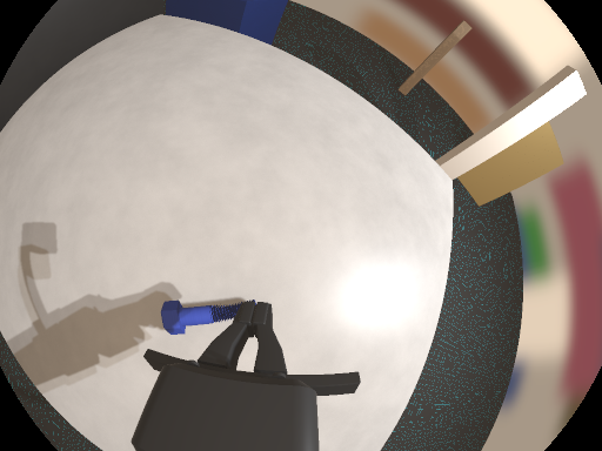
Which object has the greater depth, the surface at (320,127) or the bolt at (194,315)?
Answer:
The surface at (320,127) is further away.
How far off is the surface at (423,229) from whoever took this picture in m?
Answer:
The camera is 0.288 meters from the surface at (423,229).
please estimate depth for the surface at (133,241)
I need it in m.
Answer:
0.149 meters, roughly.
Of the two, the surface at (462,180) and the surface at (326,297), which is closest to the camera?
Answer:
The surface at (326,297), it seems.
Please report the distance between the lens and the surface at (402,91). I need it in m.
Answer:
1.894 meters.
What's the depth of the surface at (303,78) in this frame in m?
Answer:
The camera is 0.306 meters from the surface at (303,78).
